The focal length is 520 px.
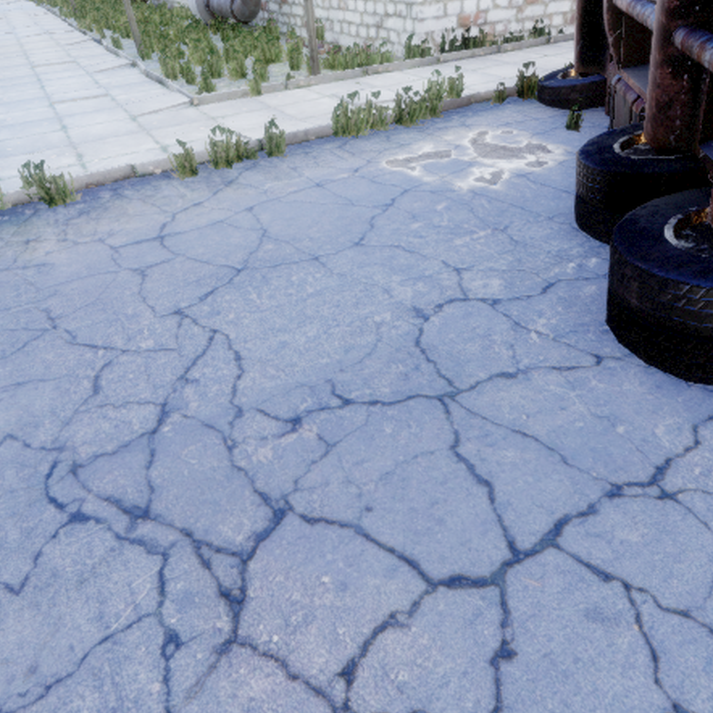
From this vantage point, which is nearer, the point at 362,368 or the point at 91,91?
the point at 362,368

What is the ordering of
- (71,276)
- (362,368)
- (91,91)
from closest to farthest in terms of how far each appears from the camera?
(362,368) → (71,276) → (91,91)

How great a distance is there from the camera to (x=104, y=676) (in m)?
1.80

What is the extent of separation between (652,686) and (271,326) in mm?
2759

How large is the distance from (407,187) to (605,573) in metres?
4.30

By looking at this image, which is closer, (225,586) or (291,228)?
(225,586)

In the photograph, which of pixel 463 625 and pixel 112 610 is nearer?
pixel 463 625

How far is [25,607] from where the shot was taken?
2.04 metres

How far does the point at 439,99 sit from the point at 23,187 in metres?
5.36

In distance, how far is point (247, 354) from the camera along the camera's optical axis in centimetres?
329

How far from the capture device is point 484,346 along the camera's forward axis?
319 cm

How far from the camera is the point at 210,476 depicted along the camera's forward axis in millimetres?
2506

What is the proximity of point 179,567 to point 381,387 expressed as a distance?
139cm

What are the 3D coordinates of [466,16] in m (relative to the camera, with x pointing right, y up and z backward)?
(2.29, 6.95, -10.97)

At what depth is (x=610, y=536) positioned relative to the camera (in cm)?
209

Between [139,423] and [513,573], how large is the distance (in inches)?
81.2

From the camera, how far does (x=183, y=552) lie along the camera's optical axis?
2.18 m

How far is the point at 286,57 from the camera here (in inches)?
469

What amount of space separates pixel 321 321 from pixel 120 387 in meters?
1.31

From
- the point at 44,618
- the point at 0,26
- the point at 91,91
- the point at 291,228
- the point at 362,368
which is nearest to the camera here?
the point at 44,618

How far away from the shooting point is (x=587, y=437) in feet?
8.31

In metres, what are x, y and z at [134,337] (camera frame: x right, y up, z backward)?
(-1.48, 0.11, -3.52)

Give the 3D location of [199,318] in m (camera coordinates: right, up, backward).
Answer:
(-1.09, 0.25, -3.65)
